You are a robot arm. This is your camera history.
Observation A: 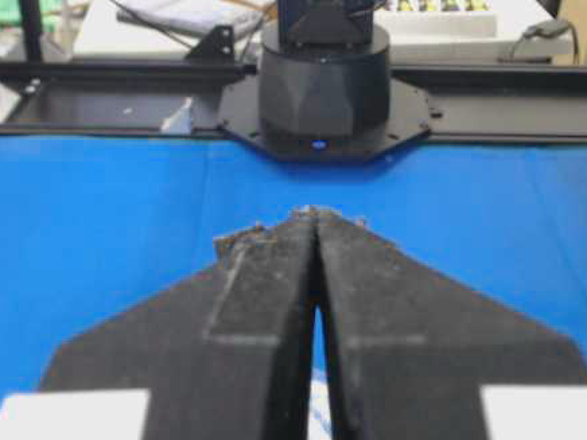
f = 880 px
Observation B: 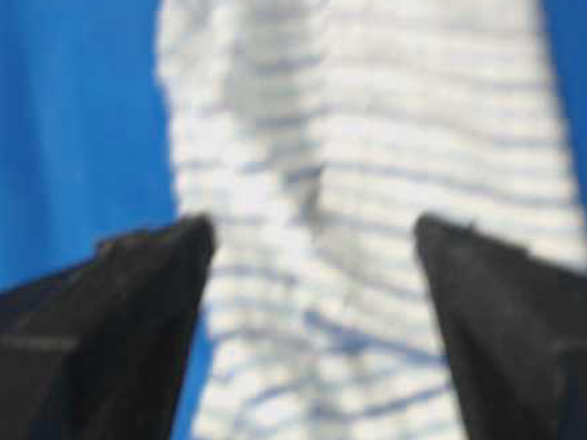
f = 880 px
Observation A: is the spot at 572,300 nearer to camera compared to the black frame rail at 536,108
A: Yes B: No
A: Yes
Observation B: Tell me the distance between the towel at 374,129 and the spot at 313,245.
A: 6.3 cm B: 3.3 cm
A: 6.3 cm
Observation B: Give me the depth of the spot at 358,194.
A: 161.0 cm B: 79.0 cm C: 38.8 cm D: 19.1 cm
C: 38.8 cm
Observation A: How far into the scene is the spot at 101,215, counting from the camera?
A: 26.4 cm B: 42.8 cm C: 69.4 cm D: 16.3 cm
C: 69.4 cm
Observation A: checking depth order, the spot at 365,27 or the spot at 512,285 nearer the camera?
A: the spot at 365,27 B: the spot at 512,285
B: the spot at 512,285
